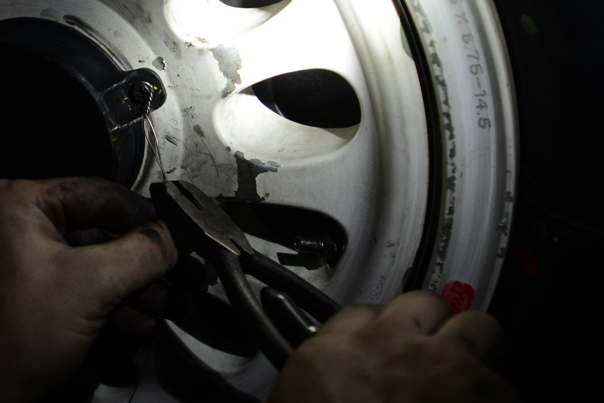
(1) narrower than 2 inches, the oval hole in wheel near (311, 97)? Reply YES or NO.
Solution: YES.
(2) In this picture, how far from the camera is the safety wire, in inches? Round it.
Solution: The safety wire lies at roughly 9 inches from the camera.
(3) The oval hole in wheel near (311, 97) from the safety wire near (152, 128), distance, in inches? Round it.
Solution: Straight-line distance, the oval hole in wheel near (311, 97) to the safety wire near (152, 128): 3 inches.
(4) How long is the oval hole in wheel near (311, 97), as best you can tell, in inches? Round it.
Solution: The maximum extent of the oval hole in wheel near (311, 97) is roughly 2 inches.
